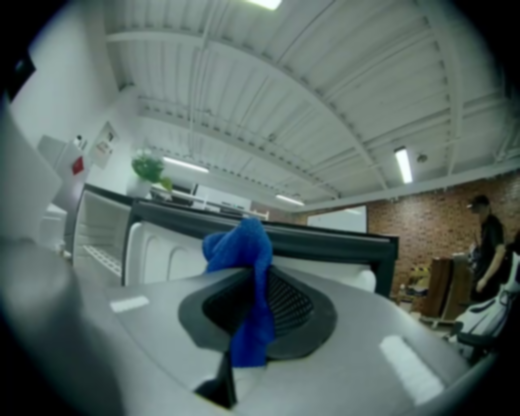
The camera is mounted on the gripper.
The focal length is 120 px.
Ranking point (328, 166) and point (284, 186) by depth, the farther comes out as point (284, 186).
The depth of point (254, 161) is 292 centimetres.
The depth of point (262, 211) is 442 centimetres.
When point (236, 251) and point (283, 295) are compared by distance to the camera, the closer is point (283, 295).
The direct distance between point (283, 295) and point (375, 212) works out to 385 centimetres.
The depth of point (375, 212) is 254 centimetres.
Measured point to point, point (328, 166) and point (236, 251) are 301 centimetres apart.
